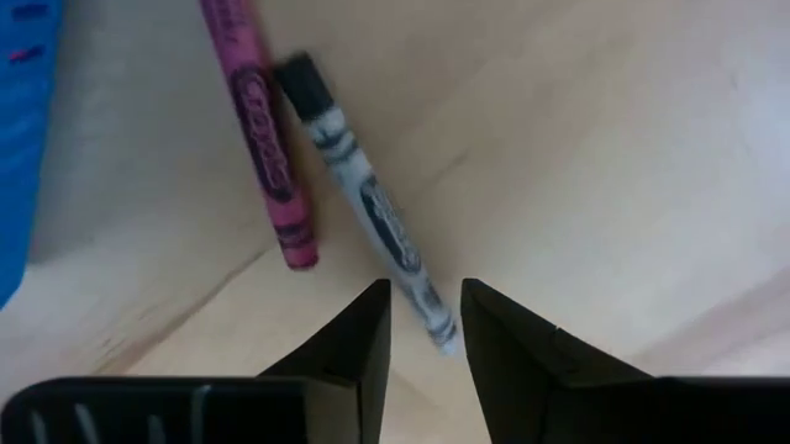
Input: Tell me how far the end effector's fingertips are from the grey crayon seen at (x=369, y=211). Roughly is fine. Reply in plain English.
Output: The separation between the fingertips and the grey crayon seen at (x=369, y=211) measures 0.03 meters.
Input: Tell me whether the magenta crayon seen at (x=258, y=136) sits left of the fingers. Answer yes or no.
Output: Yes
